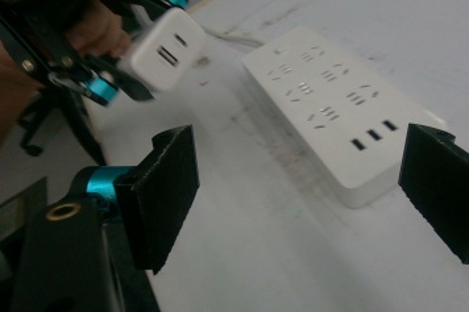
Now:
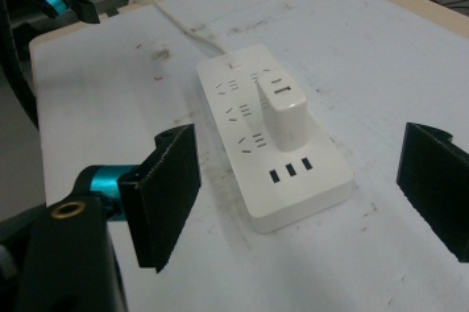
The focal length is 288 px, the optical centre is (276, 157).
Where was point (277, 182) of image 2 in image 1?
[363, 149]
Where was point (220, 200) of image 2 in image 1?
[300, 184]
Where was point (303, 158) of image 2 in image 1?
[384, 121]
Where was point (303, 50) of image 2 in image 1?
[343, 25]
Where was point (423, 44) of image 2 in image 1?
out of view
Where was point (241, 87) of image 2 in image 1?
[294, 69]
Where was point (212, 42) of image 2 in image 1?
[248, 39]
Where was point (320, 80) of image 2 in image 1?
[371, 49]
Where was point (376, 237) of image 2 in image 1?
out of view
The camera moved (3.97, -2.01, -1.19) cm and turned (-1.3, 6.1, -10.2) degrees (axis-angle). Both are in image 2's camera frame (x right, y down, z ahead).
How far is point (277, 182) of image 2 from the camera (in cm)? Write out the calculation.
In image 1: (363, 149)
Lens distortion: small
Without the rotation = (363, 149) rotated by (1.3, -6.1, 10.2) degrees = (331, 155)
Disparity in x = 331 - 277 = 54 px
Pixels from centre = 331 - 276 = 55 px
Depth = (focal length × move right - pixels from centre × move ahead) / disparity = (288 × 3.97 - 55 × (-1.19)) / 54 = (1143.36 - (-65.45)) / 54 = 1208.81 / 54 = 22.4 cm
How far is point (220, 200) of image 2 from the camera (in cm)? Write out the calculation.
In image 1: (300, 184)
Lens distortion: small
Without the rotation = (300, 184) rotated by (1.3, -6.1, 10.2) degrees = (265, 178)
Disparity in x = 265 - 220 = 45 px
Pixels from centre = 265 - 276 = -11 px
Depth = (focal length × move right - pixels from centre × move ahead) / disparity = (288 × 3.97 - (-11) × (-1.19)) / 45 = (1143.36 - 13.09) / 45 = 1130.27 / 45 = 25.1 cm
